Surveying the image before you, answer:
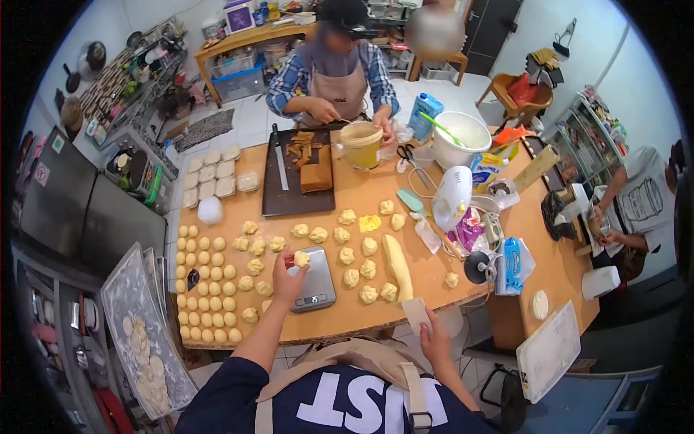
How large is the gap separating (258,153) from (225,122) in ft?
5.02

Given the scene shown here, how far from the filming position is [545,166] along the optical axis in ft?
1.68

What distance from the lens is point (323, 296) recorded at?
0.59 m

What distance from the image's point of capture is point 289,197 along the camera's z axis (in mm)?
703

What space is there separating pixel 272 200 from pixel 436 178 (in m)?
0.58

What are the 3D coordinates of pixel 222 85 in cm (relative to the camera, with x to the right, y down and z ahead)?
(-135.1, -145.0, 167.5)

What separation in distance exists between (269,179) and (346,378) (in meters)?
0.67

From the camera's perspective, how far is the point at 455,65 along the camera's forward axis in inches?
86.61

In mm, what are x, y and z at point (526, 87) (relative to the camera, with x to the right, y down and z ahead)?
(1846, -1460, 1451)

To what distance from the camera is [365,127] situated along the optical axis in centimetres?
67.5

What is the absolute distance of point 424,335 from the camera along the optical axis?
459 mm

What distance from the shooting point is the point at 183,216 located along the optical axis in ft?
2.11

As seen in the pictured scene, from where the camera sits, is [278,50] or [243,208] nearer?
[243,208]

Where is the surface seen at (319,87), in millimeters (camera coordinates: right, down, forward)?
(-127, -543, 753)

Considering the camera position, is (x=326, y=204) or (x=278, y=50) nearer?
(x=326, y=204)

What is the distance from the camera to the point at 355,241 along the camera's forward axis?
0.66 meters

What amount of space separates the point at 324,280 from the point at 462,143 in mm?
658

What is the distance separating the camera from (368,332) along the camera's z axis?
48.57 inches

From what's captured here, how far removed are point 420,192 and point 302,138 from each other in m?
0.48

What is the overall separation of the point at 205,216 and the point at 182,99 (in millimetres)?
2391

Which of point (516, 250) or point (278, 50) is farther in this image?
point (278, 50)
